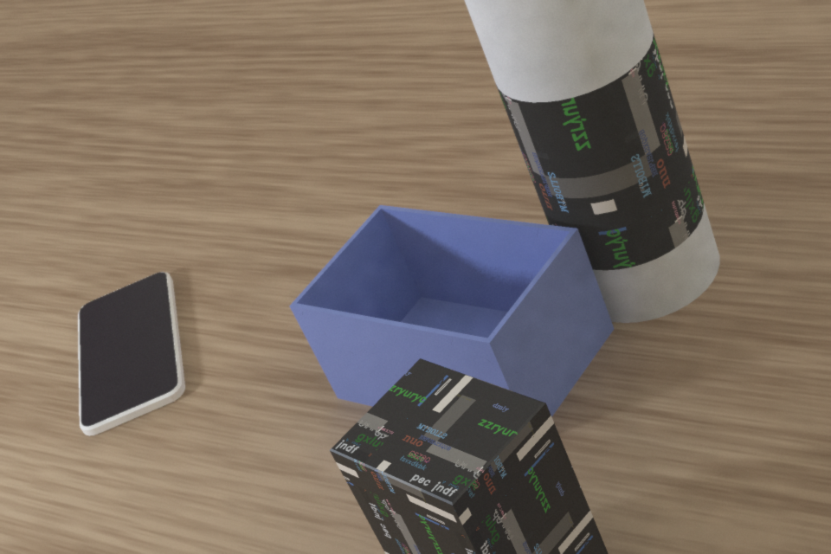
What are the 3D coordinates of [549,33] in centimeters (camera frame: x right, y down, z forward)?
(6.7, -12.2, 73.9)

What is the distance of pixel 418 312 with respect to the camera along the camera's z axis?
92.6cm

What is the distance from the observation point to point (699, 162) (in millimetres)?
951

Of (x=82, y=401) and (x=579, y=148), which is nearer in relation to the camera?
(x=579, y=148)

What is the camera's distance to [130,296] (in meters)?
1.053

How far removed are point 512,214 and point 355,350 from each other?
0.188 metres

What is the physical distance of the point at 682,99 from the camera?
1.015 m

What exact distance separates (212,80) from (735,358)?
2.145 ft

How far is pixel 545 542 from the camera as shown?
652 mm

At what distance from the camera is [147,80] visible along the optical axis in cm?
135.4

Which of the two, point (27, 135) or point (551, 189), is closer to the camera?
point (551, 189)

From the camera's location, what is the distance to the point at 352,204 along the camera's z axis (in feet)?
3.477

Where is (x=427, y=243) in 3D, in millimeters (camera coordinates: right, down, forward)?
(7, -20, 895)

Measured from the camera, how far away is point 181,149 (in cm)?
122.2

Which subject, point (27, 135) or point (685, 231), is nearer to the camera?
point (685, 231)

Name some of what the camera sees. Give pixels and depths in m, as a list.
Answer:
- bin [456, 296]: 0.915 m

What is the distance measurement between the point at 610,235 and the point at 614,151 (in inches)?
2.13

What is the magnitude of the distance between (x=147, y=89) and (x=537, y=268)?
60.2cm
